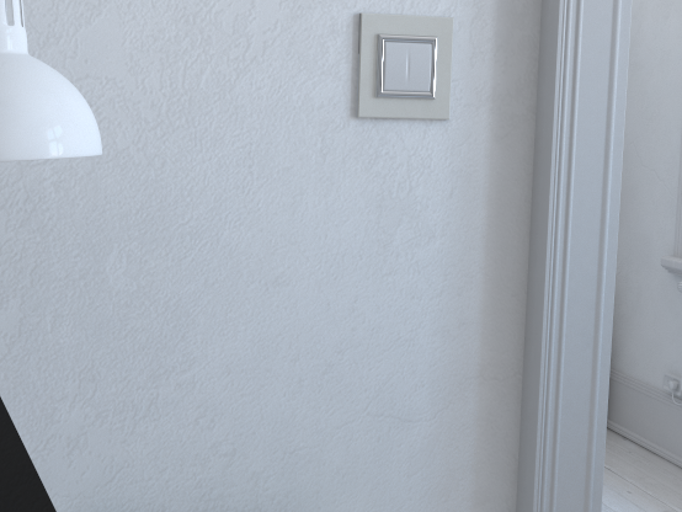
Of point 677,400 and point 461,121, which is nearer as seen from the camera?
point 461,121

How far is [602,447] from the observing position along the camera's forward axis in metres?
1.47

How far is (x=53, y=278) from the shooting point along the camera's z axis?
129cm

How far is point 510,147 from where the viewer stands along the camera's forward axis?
1431mm

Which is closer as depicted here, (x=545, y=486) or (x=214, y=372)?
(x=214, y=372)

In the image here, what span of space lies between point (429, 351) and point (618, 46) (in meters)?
0.46

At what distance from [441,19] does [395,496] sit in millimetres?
622

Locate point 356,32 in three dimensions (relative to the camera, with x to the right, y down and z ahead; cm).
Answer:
(2, -28, 135)

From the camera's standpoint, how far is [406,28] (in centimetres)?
136

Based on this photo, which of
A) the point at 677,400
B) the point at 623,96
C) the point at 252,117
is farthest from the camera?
the point at 677,400

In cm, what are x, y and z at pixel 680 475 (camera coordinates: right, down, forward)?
(118, 77, 389)

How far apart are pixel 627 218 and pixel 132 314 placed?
3.36 meters

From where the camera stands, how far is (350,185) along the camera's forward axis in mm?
1378

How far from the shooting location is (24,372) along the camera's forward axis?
1.29 metres

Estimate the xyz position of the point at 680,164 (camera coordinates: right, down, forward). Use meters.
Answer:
(1.22, -0.33, 3.99)

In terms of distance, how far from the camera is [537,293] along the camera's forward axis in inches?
56.4

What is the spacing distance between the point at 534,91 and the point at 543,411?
16.4 inches

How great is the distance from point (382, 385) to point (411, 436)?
8cm

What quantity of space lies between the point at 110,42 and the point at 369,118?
334 millimetres

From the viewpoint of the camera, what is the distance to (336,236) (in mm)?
1382

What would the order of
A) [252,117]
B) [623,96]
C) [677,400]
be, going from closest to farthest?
[252,117]
[623,96]
[677,400]

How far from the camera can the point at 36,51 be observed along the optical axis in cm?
125

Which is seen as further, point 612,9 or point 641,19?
point 641,19
